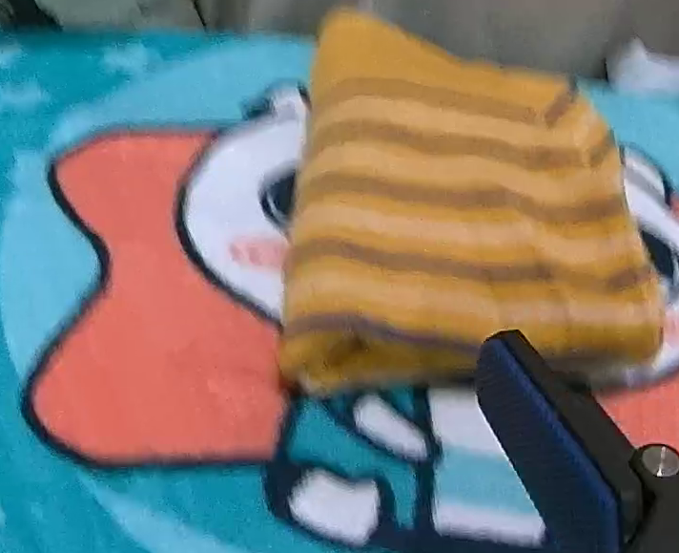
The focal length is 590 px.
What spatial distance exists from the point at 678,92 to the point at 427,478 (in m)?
0.449

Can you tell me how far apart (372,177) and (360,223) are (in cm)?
3.3

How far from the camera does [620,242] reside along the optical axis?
283 mm

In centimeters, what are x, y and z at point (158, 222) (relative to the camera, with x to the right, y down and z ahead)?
(-11.5, -3.4, 36.2)

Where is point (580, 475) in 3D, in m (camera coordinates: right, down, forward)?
(0.037, 0.031, 0.081)

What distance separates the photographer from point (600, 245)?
0.287 metres

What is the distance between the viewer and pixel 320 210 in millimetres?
299

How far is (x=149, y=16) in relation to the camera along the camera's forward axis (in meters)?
0.525

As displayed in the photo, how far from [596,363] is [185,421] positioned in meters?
0.206

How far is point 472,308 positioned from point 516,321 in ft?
0.075

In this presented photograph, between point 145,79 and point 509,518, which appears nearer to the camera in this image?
point 509,518

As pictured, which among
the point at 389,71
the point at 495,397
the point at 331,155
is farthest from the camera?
the point at 389,71

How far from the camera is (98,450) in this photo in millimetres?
259

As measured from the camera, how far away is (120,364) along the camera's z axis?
293 millimetres

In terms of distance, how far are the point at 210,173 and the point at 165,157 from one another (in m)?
0.040

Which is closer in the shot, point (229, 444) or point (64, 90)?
point (229, 444)

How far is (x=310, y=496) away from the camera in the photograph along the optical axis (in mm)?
255

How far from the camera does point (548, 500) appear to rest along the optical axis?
0.300ft

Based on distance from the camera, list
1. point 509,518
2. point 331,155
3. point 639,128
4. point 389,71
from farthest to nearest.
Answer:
point 639,128 → point 389,71 → point 331,155 → point 509,518

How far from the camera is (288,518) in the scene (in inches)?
9.76

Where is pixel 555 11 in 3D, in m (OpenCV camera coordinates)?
(0.213, -0.234, 0.485)

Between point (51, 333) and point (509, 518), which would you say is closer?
point (509, 518)

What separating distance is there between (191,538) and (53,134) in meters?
0.335
